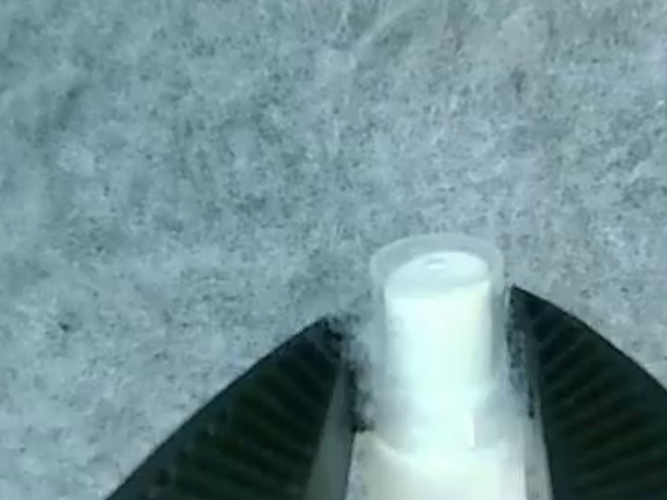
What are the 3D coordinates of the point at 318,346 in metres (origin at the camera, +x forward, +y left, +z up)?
(0.122, 0.002, -0.014)

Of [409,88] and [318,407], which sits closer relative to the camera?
[318,407]

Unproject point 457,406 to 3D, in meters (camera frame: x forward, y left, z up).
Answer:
(0.118, -0.017, -0.022)

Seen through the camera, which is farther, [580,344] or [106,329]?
[106,329]

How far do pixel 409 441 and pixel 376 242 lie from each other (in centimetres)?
3.5

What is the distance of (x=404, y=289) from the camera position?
0.116 m

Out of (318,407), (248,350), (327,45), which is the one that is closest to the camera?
(318,407)

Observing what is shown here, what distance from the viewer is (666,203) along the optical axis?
5.22 inches

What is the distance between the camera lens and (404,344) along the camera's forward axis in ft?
0.383

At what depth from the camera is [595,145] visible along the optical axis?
130 millimetres

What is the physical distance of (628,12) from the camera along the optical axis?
0.399 ft

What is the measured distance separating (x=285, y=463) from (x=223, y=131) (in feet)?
0.196

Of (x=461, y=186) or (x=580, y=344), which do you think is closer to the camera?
(x=580, y=344)

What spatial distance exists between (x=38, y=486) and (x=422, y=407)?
3.49 inches

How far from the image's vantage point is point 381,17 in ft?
0.416

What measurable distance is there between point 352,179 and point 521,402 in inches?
1.77

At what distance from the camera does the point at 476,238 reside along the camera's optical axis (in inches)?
5.49

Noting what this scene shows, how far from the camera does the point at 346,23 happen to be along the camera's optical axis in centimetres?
12.8

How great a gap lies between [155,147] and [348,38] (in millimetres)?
37

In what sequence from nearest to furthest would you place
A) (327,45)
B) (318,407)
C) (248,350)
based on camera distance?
1. (318,407)
2. (327,45)
3. (248,350)

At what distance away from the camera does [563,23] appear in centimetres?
12.4

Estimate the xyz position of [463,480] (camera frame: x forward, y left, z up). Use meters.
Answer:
(0.120, -0.019, -0.033)

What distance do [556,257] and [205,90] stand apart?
6.4 cm
